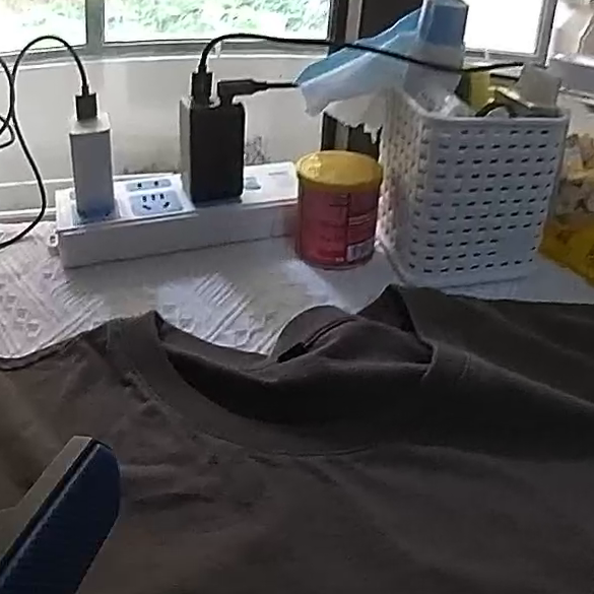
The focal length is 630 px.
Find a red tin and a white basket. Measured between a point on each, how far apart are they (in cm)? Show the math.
Red tin: pixel (339, 206), depth ~ 38.4 cm
White basket: pixel (471, 186), depth ~ 36.5 cm
Offset across the image ~ 8.0 cm
Depth offset = 38.4 - 36.5 = 1.9 cm
Total distance = sqrt(offset across the image**2 + depth offset**2) = sqrt(8.0**2 + 1.9**2) = 8.2 cm
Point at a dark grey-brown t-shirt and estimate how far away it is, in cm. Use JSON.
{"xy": [390, 563], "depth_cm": 22.3}
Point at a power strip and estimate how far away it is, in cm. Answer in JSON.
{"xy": [177, 216], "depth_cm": 39.1}
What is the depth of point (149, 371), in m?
0.291
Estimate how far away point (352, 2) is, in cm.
46.3
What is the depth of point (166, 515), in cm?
22.7
